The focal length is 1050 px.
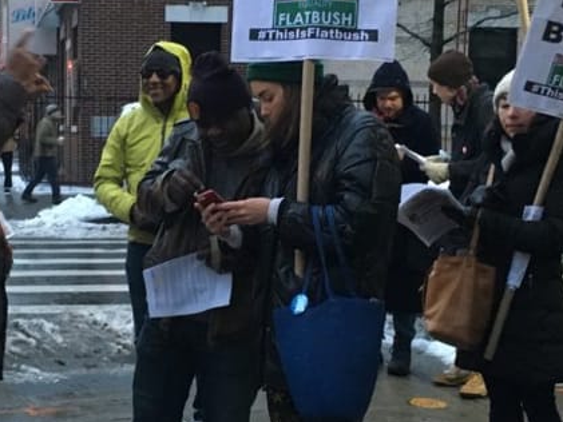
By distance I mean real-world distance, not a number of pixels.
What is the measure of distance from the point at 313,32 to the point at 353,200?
0.71 metres

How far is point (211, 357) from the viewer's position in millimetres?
3788

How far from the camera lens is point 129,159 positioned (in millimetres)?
5129

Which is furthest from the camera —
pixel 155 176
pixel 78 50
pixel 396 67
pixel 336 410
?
pixel 78 50

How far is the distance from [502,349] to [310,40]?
150 centimetres

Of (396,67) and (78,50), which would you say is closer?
(396,67)

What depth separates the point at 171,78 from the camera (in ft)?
16.3

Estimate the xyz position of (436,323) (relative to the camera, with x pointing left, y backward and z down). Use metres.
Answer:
(-0.61, -4.27, 0.45)

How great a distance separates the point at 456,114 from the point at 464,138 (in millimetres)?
314

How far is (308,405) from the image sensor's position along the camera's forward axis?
10.5 ft

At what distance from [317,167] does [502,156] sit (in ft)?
4.57

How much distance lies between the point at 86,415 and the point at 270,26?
121 inches

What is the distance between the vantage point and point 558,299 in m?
4.29

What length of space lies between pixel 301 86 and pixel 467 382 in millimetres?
3537

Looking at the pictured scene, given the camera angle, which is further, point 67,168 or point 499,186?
point 67,168

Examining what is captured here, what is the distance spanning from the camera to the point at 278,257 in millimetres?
3480

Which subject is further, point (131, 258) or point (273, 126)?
point (131, 258)

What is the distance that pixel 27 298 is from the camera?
32.3 ft

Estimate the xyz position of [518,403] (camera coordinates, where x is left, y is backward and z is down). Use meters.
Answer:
(-0.95, -4.45, 0.79)

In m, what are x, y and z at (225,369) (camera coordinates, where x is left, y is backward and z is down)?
(0.20, -3.77, 0.57)

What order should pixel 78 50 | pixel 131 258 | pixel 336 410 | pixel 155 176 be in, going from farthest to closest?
pixel 78 50
pixel 131 258
pixel 155 176
pixel 336 410

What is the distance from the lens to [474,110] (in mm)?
6389

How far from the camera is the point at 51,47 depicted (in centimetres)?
2726
